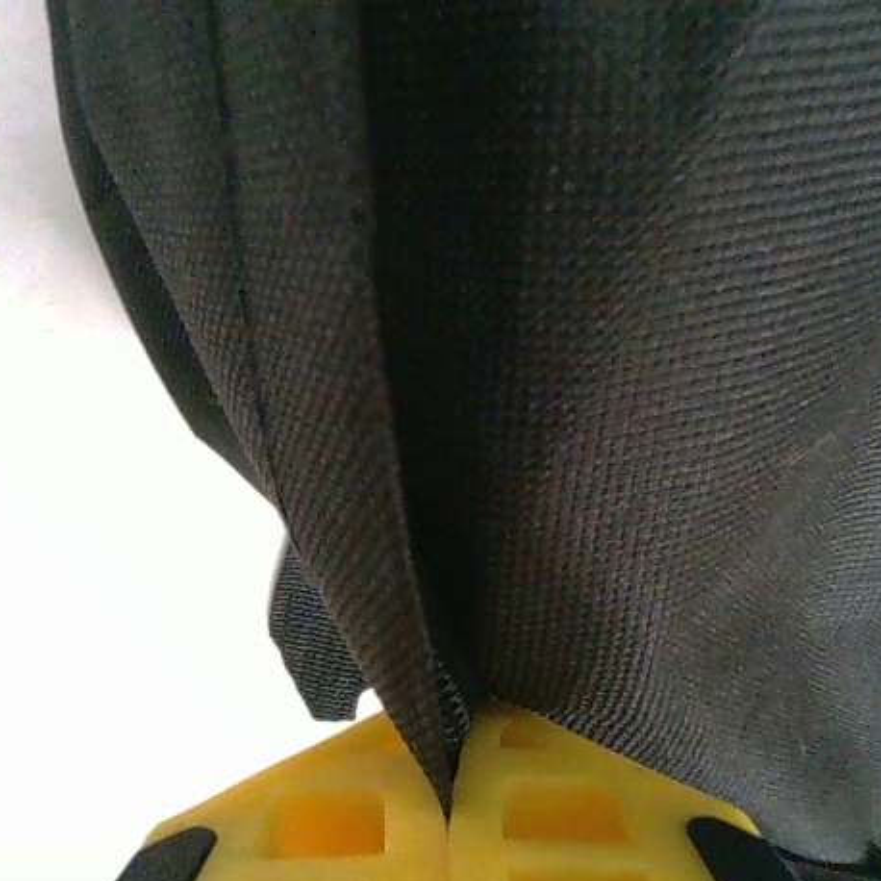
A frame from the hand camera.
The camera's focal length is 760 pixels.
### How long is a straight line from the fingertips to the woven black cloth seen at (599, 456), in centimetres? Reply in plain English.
The distance separating the woven black cloth seen at (599, 456) from the fingertips is 4.1 centimetres.

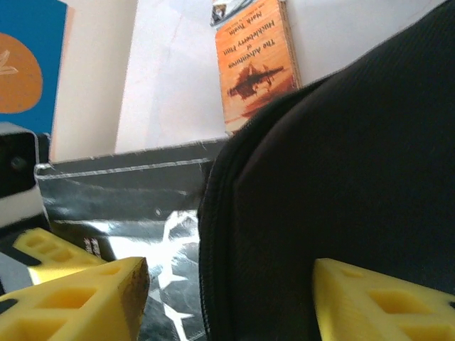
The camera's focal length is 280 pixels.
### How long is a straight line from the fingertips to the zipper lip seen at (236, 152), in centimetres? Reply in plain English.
The distance separating the zipper lip seen at (236, 152) from the fingertips is 4.1 centimetres.

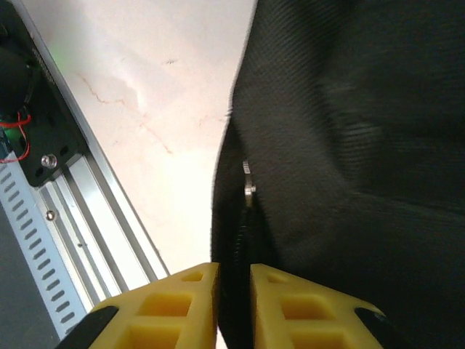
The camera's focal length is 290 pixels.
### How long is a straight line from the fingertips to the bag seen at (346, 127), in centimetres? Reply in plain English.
The distance separating the bag seen at (346, 127) from the fingertips is 5.8 centimetres.

